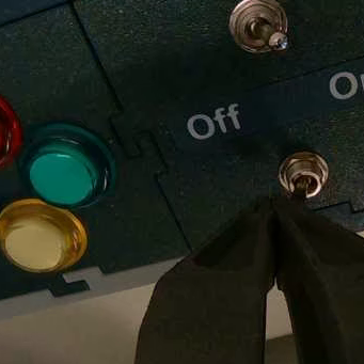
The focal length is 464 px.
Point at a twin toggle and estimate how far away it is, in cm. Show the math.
Pixel: (260, 25)
Opposite edges: (228, 25), (287, 22)
Size in pixels = sqrt((287 - 228)**2 + (25 - 22)**2) = 59 px
True size ~ 1.7 cm
Distance = focal length * true size / size in pixels = 464 * 1.7 / 59 = 13.4 cm
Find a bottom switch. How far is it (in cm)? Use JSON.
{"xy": [302, 176], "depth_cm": 15.5}
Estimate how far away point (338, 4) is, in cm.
13.3
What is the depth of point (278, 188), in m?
0.162
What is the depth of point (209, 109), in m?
0.148
